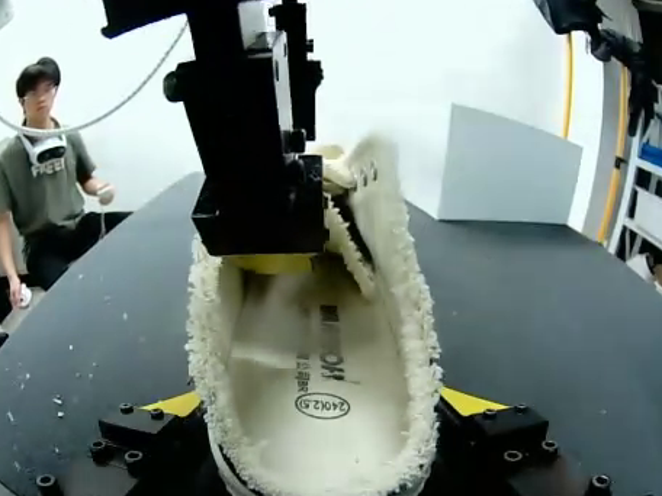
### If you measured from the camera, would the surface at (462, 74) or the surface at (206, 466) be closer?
The surface at (206, 466)

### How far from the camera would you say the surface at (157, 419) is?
7 centimetres

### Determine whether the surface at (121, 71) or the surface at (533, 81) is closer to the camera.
The surface at (121, 71)

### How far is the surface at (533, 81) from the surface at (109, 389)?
199 centimetres

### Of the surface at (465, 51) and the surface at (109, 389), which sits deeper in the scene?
The surface at (465, 51)

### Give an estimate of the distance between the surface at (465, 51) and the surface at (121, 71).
168 centimetres

